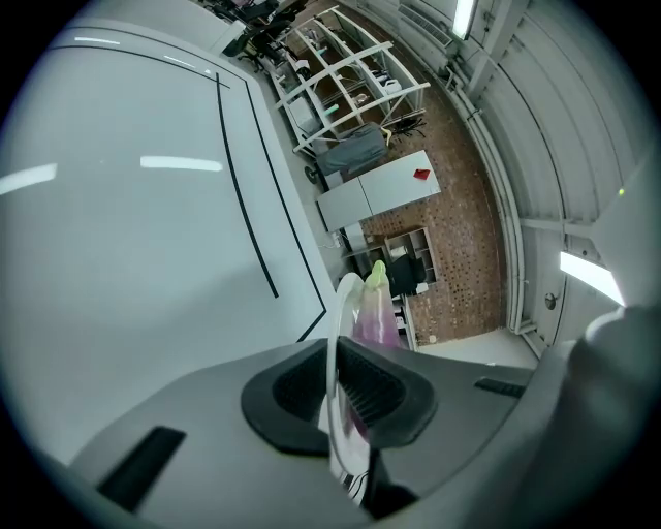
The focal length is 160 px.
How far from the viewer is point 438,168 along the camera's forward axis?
174.4 centimetres

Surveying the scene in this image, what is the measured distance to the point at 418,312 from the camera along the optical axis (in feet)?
7.990

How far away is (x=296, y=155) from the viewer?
6.226 feet

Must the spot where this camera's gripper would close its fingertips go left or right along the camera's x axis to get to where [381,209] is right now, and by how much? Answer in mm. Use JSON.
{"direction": "right", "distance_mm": 577}

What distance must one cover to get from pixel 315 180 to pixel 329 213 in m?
0.674

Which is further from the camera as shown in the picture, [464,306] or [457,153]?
[464,306]

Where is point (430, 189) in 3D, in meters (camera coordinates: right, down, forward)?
(1.071, -0.801, 1.424)

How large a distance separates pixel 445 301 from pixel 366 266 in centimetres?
149.6

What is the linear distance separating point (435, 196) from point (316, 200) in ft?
5.541

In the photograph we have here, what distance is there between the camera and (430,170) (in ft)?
4.469

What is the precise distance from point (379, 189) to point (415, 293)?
1.613 m

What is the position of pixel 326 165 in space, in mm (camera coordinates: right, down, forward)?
(-49, -1285, 1849)

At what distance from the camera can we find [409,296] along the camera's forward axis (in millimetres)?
2410

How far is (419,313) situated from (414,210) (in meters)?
1.724

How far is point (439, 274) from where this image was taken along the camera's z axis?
7.067ft

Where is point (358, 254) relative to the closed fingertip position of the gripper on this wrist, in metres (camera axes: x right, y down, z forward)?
(0.426, -0.193, 2.262)

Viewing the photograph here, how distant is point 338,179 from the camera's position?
220.1 centimetres

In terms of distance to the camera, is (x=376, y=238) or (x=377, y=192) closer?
(x=377, y=192)

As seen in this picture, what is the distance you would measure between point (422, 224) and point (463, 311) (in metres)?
1.695

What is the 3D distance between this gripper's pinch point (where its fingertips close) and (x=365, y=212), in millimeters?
1840

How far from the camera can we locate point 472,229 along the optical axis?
1.805 meters

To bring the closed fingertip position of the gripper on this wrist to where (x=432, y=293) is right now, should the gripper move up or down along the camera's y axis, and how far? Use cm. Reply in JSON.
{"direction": "down", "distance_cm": 44.3}

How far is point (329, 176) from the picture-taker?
2.223 meters

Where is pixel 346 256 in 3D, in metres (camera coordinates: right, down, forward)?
(0.224, -0.099, 2.193)
